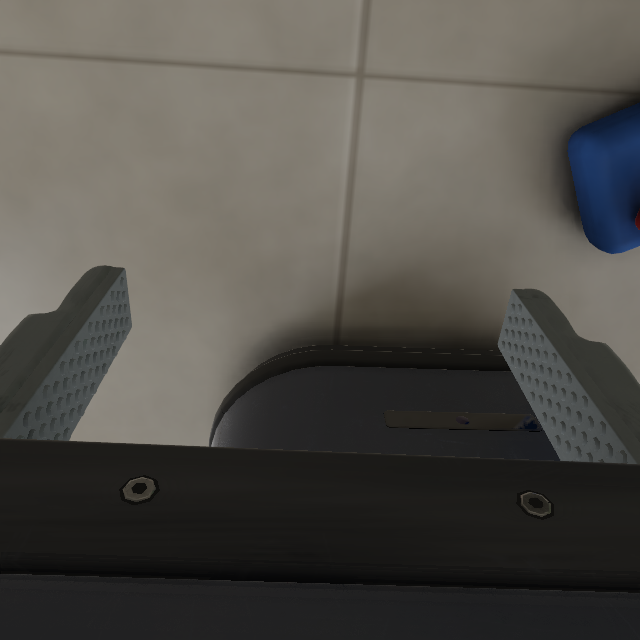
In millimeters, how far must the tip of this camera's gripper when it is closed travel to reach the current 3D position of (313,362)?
399

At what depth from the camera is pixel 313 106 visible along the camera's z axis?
52.3 centimetres

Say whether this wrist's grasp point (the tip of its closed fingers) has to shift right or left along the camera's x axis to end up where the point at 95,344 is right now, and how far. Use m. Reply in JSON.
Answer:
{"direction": "left", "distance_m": 0.054}

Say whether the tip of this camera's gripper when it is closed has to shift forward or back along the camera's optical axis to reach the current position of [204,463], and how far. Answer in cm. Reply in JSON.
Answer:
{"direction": "back", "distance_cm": 9.0}

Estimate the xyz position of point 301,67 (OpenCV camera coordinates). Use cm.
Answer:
(-1.7, -23.1, 50.7)

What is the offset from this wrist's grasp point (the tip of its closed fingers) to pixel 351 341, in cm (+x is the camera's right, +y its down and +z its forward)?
(3.7, 2.9, 48.7)

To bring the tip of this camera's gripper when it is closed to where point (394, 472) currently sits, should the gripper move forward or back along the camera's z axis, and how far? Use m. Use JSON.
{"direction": "back", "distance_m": 0.089}

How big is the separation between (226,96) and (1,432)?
48.0 centimetres

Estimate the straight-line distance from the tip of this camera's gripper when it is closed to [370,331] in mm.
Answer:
485

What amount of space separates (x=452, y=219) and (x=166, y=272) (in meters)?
0.311

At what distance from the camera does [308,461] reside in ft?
0.247

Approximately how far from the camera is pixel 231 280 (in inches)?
23.90

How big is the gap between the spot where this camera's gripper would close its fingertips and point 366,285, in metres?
0.457

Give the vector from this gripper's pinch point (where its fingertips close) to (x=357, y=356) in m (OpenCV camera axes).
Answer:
(0.039, 0.041, 0.406)

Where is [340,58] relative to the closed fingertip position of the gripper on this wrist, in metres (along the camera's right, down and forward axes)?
(0.019, -0.235, 0.341)

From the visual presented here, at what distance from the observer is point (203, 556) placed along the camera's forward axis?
6.1 cm

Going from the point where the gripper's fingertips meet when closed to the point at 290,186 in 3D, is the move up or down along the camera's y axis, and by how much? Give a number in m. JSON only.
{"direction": "up", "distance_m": 0.131}

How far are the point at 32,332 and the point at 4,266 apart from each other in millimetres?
545

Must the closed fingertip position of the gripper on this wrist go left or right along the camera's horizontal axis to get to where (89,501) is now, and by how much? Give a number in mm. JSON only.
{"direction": "left", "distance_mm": 28}

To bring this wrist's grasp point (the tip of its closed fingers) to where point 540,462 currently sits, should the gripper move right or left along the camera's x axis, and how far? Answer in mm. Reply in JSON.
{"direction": "right", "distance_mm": 31}
